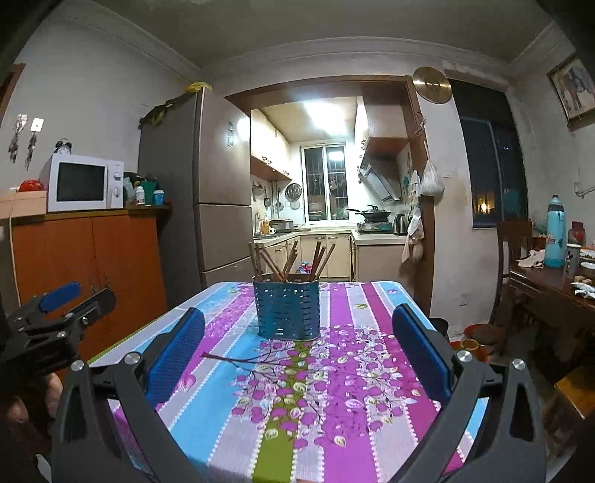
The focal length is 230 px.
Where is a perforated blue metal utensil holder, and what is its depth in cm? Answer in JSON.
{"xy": [288, 309], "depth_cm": 47.7}
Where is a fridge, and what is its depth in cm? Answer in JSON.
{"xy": [197, 153], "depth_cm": 102.8}
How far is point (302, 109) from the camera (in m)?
2.429
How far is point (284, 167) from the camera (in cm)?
329.8
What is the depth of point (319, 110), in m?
2.487
